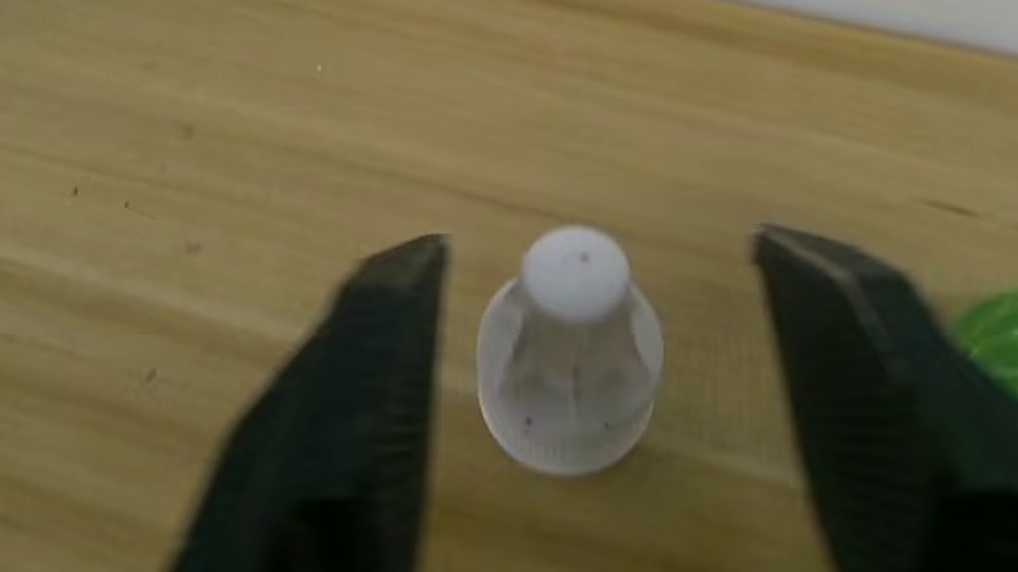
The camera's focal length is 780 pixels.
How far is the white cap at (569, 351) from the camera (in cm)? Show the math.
True span ≈ 2.5 cm
Edge pixels: (478, 351), (662, 351)
Span in the image = 662 − 478 = 184 px
Depth = focal length × true span / span in the image = 780 × 2.5 / 184 = 10.6 cm
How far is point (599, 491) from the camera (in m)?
0.103
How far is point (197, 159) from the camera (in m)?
0.152
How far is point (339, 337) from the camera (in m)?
0.072
